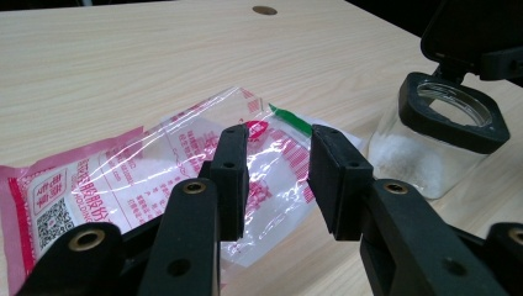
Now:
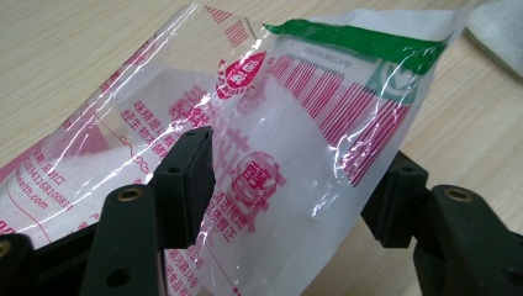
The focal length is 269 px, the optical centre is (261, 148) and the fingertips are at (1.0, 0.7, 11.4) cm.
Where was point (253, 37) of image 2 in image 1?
[261, 110]
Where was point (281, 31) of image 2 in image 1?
[278, 113]
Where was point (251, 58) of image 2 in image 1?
[258, 123]
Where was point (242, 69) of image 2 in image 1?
[251, 127]
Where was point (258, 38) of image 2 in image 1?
[264, 111]
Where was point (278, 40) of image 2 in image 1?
[276, 119]
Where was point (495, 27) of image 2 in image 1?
[382, 149]
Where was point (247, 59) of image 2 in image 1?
[256, 122]
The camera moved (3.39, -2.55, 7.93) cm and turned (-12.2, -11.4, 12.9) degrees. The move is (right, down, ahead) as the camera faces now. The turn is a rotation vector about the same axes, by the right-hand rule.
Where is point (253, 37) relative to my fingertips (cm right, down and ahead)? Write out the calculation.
Same point in image 1: (261, 110)
Lens distortion: small
With the camera's turn undone = (261, 110) rotated by (12.2, 11.4, -12.9) degrees = (300, 43)
Disparity in x = 300 - 253 = 47 px
Pixels from centre = 300 - 261 = 39 px
Depth = (focal length · move right - pixels from centre · move ahead) / disparity = (269 · 3.39 - 39 · 7.93) / 47 = (911.91 - 309.27) / 47 = 602.64 / 47 = 12.8 cm
Right of the camera = (x - centre x) · depth / focal length = (253 - 261) · 12.8 / 269 = -0.4 cm
Down from the camera = (y - centre y) · depth / focal length = (37 - 148) · 12.8 / 269 = -5.3 cm
Offset = (right, down, depth) - fingertips = (-0.4, -5.3, 12.8) - (1.0, 0.7, 11.4) = (-1.4, -6.0, 1.4) cm
Would closing now pinch that exact spot? no
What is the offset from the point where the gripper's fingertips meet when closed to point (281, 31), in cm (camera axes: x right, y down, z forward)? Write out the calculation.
Same point in image 1: (278, 113)
Lens distortion: small
With the camera's turn undone = (278, 113) rotated by (12.2, 11.4, -12.9) degrees = (319, 41)
Disparity in x = 319 - 281 = 38 px
Pixels from centre = 319 - 261 = 58 px
Depth = (focal length · move right - pixels from centre · move ahead) / disparity = (269 · 3.39 - 58 · 7.93) / 38 = (911.91 - 459.94) / 38 = 451.97 / 38 = 11.9 cm
Right of the camera = (x - centre x) · depth / focal length = (281 - 261) · 11.9 / 269 = 0.9 cm
Down from the camera = (y - centre y) · depth / focal length = (31 - 148) · 11.9 / 269 = -5.2 cm
Offset = (right, down, depth) - fingertips = (0.9, -5.2, 11.9) - (1.0, 0.7, 11.4) = (-0.1, -5.9, 0.5) cm
Would closing now pinch that exact spot? no
